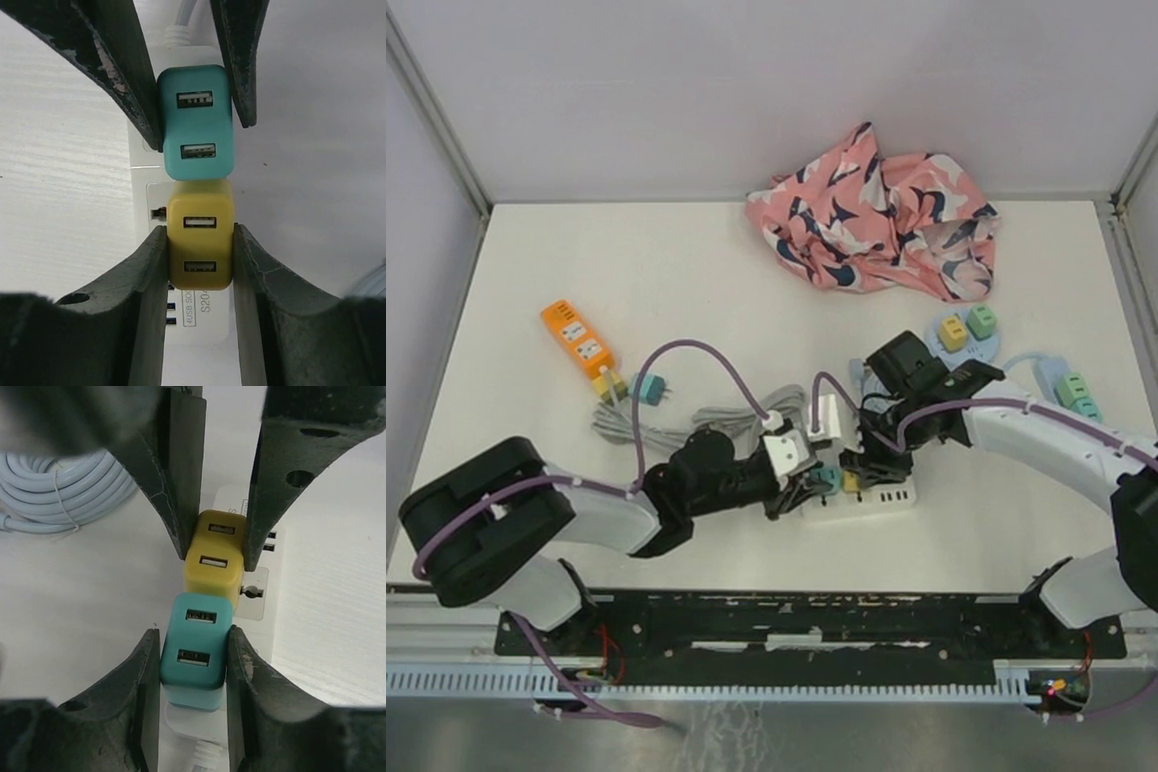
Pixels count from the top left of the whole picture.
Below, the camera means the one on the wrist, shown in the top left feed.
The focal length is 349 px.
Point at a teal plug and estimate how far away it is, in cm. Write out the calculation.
Location: (197, 120)
Edge pixels: (192, 66), (201, 179)
Apparent span = √((201 - 192)² + (179 - 66)²) = 113 px
Physical span ≈ 3.9 cm
Depth = focal length × physical span / apparent span = 349 × 3.9 / 113 = 12.0 cm
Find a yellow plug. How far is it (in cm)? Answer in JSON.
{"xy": [200, 242], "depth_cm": 13.2}
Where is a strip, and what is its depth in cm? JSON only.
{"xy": [203, 321], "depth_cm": 19.2}
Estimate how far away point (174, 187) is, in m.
0.137
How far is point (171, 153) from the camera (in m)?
0.123
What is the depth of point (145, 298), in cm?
7.8
